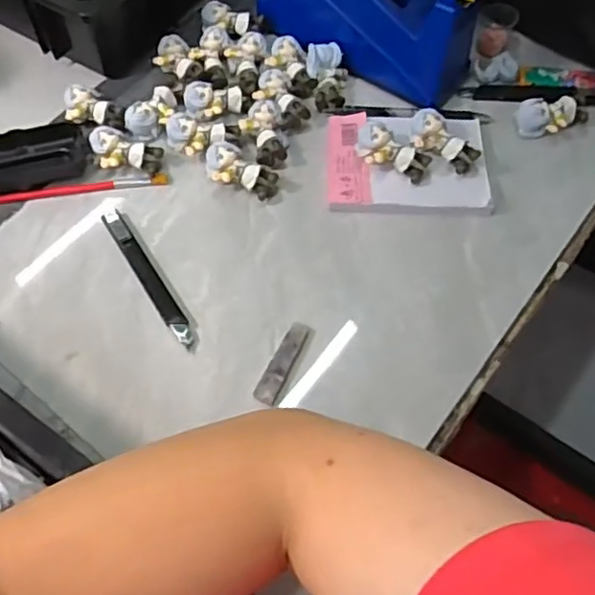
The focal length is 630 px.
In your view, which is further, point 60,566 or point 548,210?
point 548,210

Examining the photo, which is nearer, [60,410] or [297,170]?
[60,410]

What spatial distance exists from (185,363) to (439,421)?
0.175 meters

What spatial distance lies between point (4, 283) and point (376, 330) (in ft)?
0.894

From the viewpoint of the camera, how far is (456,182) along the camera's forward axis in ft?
1.647

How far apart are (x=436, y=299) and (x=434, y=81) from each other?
194 mm

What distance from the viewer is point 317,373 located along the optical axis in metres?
0.432

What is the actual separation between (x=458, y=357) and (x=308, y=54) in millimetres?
292

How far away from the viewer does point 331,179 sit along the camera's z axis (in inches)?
20.08

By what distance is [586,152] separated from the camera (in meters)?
0.518

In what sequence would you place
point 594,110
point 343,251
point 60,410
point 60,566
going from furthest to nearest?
1. point 594,110
2. point 343,251
3. point 60,410
4. point 60,566

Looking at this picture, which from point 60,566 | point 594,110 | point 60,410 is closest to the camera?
point 60,566

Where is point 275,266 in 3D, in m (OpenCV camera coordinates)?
(-0.018, -0.024, 0.475)

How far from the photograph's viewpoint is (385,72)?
0.547 m

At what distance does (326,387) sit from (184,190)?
19.8cm

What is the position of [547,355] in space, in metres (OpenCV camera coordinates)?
(0.275, 0.064, 0.715)

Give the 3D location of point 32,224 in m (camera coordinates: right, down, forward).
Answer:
(-0.206, -0.057, 0.478)

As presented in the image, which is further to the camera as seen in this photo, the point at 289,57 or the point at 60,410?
the point at 289,57

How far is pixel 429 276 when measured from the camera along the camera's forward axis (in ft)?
1.555

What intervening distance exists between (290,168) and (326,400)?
202 mm

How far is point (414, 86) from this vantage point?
54.0 cm

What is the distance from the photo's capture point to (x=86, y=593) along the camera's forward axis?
0.246 meters

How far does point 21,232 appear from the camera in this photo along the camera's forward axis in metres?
0.475
